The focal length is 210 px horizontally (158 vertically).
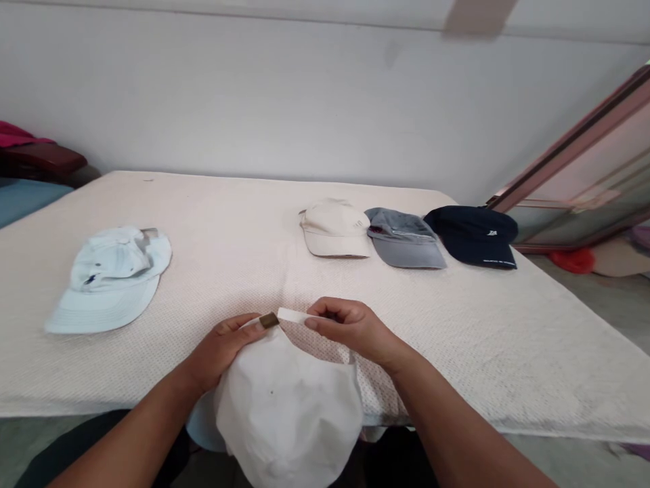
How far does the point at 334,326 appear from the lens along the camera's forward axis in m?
0.24

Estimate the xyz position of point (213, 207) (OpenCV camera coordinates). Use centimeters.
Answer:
(-32.3, -14.2, 57.1)

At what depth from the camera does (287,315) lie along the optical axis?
0.25 meters

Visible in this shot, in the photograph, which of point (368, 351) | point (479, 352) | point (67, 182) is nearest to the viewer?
point (368, 351)

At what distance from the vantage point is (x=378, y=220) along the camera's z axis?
2.104 feet

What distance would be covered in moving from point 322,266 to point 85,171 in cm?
88.3

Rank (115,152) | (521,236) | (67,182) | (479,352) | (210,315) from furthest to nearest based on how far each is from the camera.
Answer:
(521,236), (115,152), (67,182), (479,352), (210,315)

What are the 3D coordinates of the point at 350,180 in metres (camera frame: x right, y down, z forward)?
(0.087, -0.322, 0.852)

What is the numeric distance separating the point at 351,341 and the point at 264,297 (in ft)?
0.67

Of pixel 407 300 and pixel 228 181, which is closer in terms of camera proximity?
pixel 407 300

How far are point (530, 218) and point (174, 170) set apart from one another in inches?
65.30

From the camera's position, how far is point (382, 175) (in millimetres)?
875

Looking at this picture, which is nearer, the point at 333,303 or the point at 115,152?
the point at 333,303

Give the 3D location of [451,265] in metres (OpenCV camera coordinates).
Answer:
(0.286, 0.066, 0.576)

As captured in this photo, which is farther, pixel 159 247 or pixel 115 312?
pixel 159 247

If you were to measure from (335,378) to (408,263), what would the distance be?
1.154 feet

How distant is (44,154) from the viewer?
503 mm

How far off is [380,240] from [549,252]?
1422 mm

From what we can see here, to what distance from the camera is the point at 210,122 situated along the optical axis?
2.015 feet

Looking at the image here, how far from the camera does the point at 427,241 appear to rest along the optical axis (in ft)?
1.84

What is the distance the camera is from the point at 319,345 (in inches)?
13.55

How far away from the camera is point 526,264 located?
62.5 cm

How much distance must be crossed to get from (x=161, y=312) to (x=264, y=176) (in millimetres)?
679
